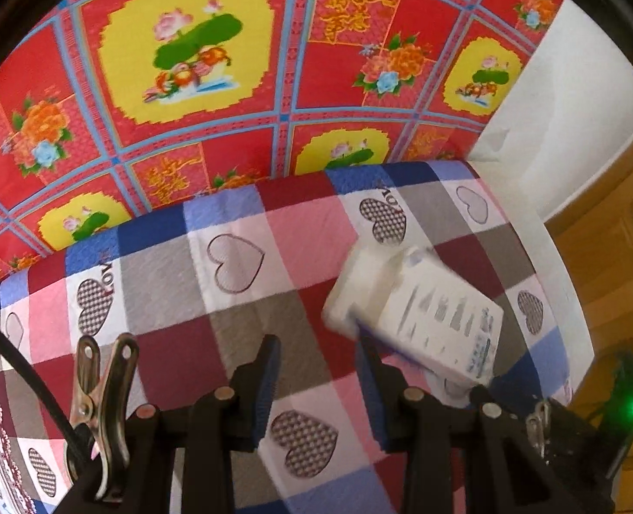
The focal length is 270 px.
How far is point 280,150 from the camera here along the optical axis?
0.238 metres

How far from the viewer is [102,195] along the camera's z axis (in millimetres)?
180

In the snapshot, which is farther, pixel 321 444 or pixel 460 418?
pixel 321 444

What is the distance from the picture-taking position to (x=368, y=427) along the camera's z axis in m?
0.170

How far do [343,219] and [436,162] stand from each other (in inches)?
7.09

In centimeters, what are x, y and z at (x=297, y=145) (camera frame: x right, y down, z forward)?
(-1.8, -10.7, 23.9)

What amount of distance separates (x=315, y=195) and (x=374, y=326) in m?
0.139

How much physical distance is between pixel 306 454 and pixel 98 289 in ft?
0.747

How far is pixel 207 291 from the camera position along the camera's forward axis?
0.656 ft

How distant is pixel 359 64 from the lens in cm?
17.3

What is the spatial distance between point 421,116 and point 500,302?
0.727 ft

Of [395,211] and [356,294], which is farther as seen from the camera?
[395,211]

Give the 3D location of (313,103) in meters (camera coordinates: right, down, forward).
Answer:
(-0.003, -0.131, 0.200)

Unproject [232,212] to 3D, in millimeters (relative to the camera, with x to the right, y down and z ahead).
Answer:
(-77, -41, 235)

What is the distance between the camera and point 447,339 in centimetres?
17.8

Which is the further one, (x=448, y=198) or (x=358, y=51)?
(x=448, y=198)

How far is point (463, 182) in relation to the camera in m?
0.312

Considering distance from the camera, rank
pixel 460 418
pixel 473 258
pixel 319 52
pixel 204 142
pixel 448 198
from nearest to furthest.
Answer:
pixel 460 418
pixel 319 52
pixel 204 142
pixel 473 258
pixel 448 198

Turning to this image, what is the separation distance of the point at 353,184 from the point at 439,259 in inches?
4.62

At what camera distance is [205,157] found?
20.8 cm

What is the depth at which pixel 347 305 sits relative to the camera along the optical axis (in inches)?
7.82

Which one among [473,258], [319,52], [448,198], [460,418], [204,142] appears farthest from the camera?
[448,198]

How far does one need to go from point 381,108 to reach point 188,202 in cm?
20.7
